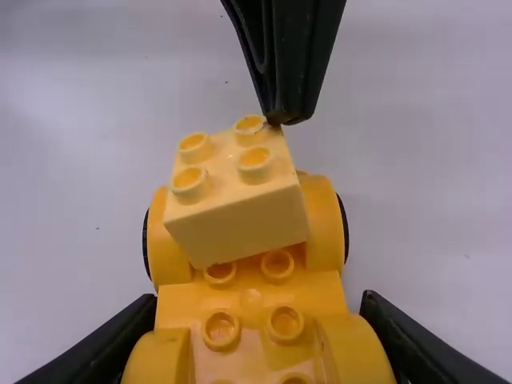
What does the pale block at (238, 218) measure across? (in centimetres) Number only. 3.2
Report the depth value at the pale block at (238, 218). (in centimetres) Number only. 7.4
